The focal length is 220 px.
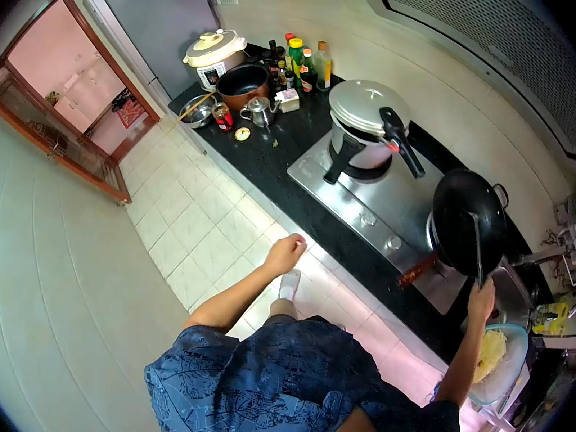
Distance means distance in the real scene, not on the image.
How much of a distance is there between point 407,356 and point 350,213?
3.477ft

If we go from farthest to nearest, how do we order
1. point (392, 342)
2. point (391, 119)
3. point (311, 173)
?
point (392, 342) → point (311, 173) → point (391, 119)

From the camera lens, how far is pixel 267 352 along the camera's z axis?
0.244 m

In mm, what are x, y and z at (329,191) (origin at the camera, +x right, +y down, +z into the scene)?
(142, -84, 738)

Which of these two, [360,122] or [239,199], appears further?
[239,199]

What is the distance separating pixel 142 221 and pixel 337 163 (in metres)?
1.759

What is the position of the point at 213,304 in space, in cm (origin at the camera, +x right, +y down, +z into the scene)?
(-14.9, 17.7, 40.0)

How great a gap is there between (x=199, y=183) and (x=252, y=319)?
1.095 meters

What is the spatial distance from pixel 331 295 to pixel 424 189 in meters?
0.892

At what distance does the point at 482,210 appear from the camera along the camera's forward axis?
54.4 cm

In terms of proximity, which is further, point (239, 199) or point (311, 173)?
point (239, 199)

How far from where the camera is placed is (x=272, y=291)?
146.3 cm

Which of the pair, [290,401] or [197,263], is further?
[197,263]

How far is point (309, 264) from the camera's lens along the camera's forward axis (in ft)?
4.382

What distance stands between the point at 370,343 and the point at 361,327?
13.0 centimetres

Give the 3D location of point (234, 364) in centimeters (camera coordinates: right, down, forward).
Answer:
(-5.5, 15.8, 19.1)

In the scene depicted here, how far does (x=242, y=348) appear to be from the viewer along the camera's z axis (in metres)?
0.237

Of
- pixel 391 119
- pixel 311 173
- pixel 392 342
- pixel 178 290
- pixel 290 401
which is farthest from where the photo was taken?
pixel 178 290

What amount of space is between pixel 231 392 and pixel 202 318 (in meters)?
0.257

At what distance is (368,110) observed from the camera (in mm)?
516

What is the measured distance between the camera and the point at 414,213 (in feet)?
2.129

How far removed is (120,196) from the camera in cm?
160.2

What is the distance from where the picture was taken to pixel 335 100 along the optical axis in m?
0.553
